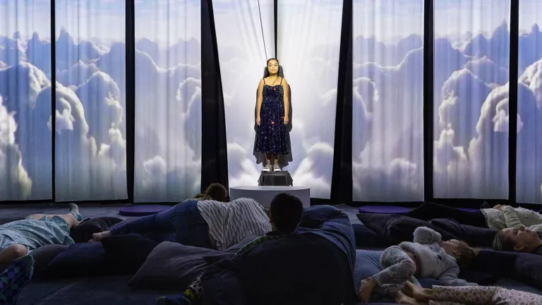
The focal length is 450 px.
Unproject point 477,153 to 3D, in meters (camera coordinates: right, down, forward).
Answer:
(2.57, 0.01, 5.58)

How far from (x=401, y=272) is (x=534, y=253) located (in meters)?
1.17

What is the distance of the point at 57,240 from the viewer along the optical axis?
2.91 m

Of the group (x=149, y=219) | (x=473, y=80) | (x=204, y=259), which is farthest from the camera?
(x=473, y=80)

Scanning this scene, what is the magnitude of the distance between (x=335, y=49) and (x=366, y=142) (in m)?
1.27

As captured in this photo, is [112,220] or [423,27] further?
[423,27]

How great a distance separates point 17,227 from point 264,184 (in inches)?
119

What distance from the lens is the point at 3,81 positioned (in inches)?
225

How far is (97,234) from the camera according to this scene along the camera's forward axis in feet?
9.52

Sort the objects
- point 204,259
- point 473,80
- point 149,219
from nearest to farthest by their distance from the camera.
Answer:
point 204,259 < point 149,219 < point 473,80

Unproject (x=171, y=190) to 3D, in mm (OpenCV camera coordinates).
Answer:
(-1314, 510, 5938)

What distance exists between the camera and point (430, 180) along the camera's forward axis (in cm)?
565

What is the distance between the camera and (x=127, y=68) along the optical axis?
5879 millimetres

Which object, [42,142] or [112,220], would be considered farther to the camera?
[42,142]

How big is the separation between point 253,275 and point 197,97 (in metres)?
4.53

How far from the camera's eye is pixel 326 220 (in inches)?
91.2

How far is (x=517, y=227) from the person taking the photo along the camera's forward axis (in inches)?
117

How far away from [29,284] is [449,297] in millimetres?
2019

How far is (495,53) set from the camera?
218 inches

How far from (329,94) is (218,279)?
446 centimetres

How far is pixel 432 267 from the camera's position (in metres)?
2.34

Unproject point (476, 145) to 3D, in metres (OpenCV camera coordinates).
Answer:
(2.57, -0.09, 5.59)

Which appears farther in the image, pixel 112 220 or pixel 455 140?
pixel 455 140
